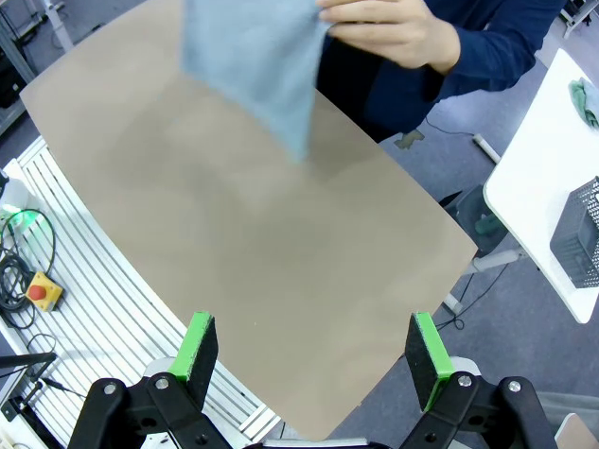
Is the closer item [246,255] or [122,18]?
[246,255]

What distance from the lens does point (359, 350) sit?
0.668 metres

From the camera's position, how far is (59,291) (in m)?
0.695

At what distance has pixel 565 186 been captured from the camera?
2.972ft

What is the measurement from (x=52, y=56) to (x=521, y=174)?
2778 mm

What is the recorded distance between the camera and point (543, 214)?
0.857 m

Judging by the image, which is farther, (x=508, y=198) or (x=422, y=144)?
(x=422, y=144)

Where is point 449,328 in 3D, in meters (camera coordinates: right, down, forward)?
(0.781, 0.537, 1.612)

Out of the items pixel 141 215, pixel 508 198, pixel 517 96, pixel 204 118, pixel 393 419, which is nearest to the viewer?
pixel 141 215

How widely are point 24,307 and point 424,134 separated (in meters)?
2.057

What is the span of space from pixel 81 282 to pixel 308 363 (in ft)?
1.949

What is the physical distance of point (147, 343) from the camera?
2.400 feet

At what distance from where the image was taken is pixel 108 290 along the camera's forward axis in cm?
74.9

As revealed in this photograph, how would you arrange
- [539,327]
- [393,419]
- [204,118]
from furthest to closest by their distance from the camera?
1. [539,327]
2. [393,419]
3. [204,118]

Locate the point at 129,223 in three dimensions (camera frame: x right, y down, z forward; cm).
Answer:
(-35.8, -0.3, 66.4)

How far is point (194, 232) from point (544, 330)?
2.127 metres

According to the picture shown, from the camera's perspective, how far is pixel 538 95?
1008mm

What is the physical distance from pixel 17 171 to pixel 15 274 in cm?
31.1

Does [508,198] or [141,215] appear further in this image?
[508,198]

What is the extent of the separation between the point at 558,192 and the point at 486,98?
1534 mm

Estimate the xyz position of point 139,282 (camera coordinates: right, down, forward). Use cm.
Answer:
(-38.9, 13.9, 76.6)

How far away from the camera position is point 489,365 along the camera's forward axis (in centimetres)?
158.8

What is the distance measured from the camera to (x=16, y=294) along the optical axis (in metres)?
0.694
